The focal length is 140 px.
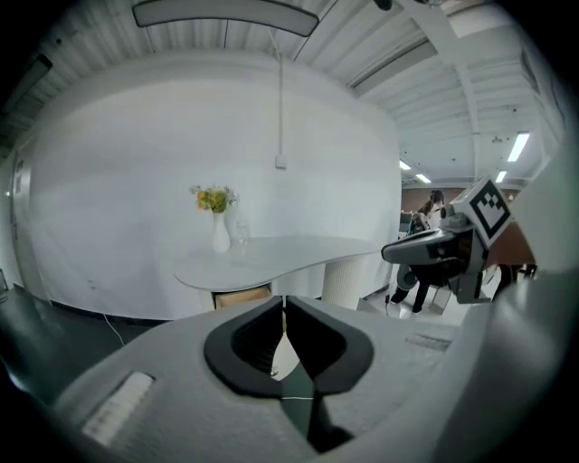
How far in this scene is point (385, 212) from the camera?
1.625 m

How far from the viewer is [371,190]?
56.87 inches

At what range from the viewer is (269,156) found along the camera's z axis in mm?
957

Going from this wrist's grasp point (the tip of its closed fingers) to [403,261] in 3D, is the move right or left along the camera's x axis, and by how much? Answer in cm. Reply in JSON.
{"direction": "right", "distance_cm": 15.4}

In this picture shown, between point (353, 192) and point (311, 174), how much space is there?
0.534m

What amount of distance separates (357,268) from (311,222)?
53.5 centimetres

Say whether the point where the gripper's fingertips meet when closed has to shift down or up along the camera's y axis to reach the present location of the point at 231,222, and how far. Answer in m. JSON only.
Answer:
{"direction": "up", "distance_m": 0.114}

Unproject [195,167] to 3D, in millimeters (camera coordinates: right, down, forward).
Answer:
(-622, -427, 777)

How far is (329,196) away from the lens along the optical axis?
1.212 meters

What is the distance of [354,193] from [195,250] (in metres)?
1.519

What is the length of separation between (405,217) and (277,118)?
4.030 metres

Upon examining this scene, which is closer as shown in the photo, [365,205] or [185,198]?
[185,198]

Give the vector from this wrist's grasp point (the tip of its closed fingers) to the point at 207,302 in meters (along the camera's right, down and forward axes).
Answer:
(-0.338, 0.243, 0.369)

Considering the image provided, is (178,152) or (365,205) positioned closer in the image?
(178,152)

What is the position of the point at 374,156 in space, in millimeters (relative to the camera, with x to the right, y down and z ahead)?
(1068, -916, 1412)

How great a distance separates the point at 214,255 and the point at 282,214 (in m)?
0.598

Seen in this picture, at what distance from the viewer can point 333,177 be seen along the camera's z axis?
1.203 metres

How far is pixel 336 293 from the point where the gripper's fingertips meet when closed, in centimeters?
91.9

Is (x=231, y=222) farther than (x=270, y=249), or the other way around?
(x=231, y=222)

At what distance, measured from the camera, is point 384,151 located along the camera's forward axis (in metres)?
1.502

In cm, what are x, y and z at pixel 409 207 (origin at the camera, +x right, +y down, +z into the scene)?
(507.3, -96.8, 457.7)

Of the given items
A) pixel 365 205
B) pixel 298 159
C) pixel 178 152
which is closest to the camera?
pixel 178 152

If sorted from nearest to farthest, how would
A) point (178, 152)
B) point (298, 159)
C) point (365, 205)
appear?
point (178, 152) → point (298, 159) → point (365, 205)

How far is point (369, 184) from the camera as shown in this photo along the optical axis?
1423 mm

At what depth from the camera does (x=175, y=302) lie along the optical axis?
2.703 feet

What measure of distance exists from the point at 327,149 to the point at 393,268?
2235 millimetres

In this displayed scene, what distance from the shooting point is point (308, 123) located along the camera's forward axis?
3.386ft
